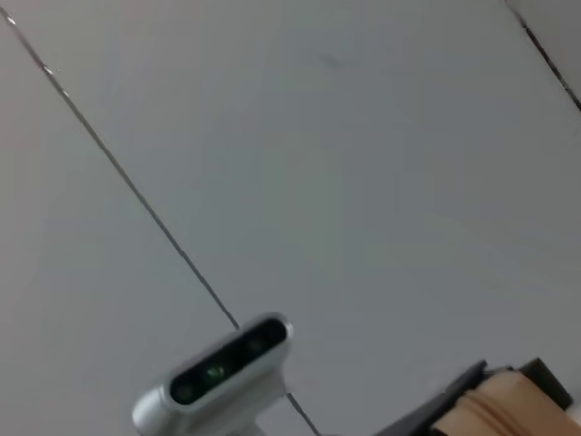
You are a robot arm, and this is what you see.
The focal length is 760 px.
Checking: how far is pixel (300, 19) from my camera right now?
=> about 0.746 m
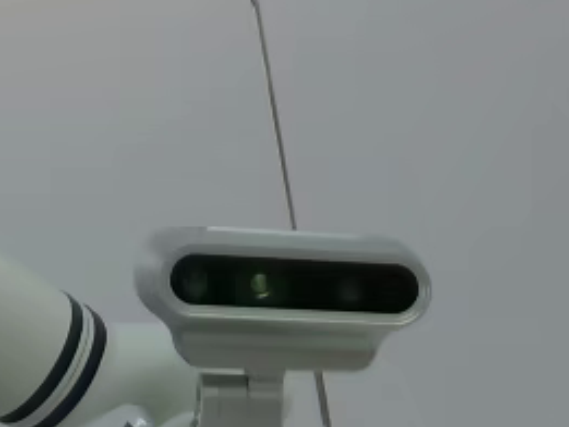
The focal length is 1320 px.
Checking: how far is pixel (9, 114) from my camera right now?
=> about 0.814 m
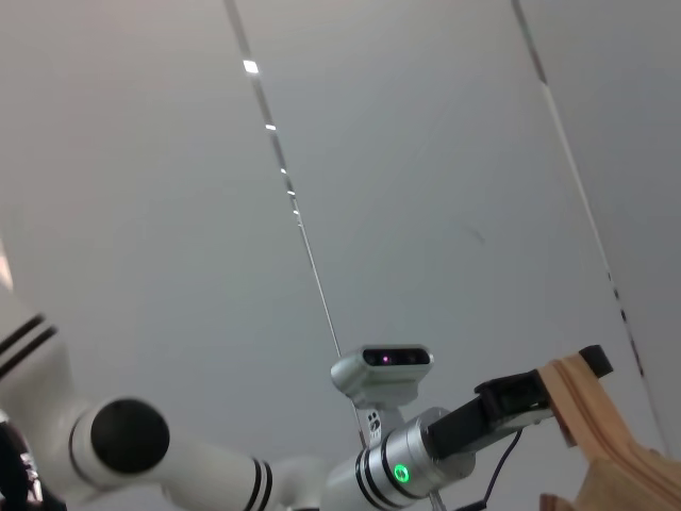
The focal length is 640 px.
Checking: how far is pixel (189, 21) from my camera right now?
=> about 0.916 m
